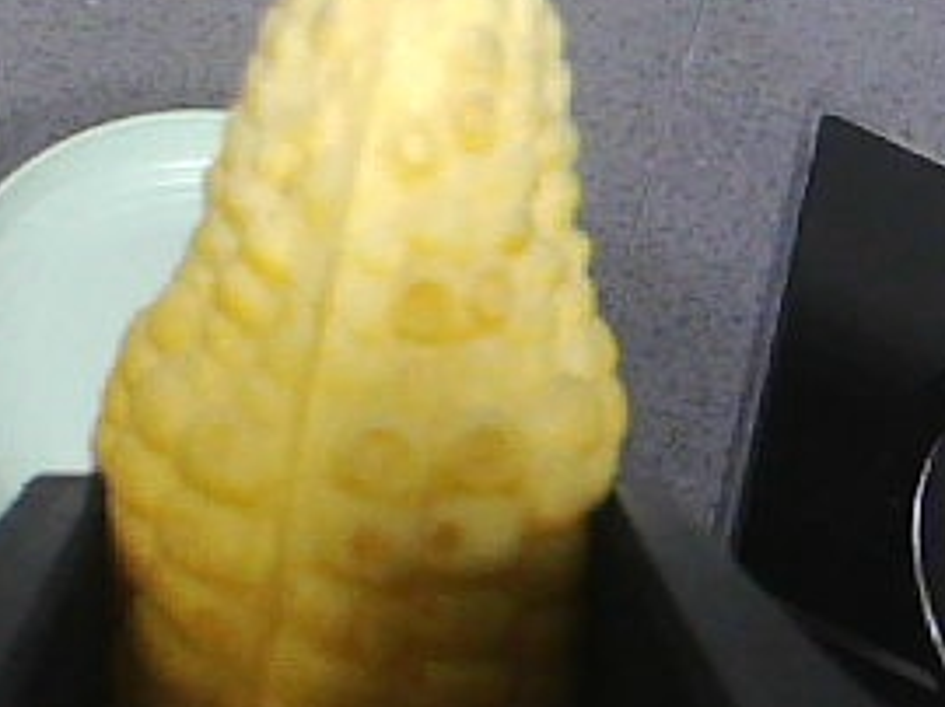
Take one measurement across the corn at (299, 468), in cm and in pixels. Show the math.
Actual size ~ 3.2 cm
Opposite edges: (101, 461), (611, 480)
Size in pixels = sqrt((611 - 101)**2 + (480 - 461)**2) = 510 px
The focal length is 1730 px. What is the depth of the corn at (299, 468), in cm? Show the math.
Distance from the camera = focal length * actual size / size in pixels = 1730 * 3.2 / 510 = 10.9 cm
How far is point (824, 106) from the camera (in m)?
0.695
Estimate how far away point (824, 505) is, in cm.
58.1
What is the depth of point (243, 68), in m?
0.626
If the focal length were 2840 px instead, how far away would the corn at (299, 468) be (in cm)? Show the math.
Distance from the camera = focal length * actual size / size in pixels = 2840 * 3.2 / 510 = 17.8 cm
